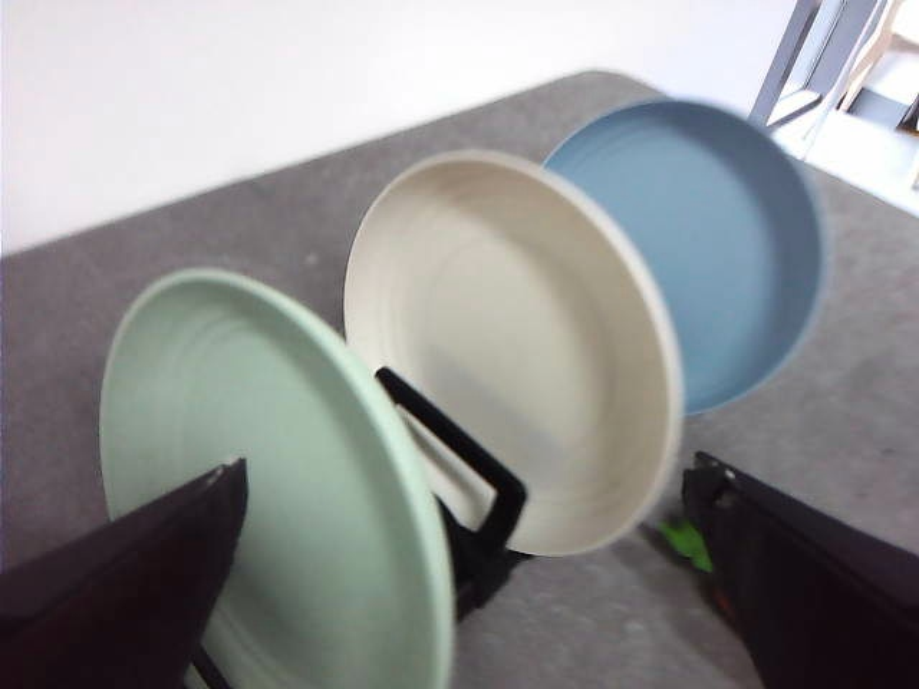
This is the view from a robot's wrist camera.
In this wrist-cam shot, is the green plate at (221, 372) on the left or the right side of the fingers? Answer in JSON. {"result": "left"}
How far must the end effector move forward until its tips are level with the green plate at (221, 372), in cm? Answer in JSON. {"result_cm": 13.1}
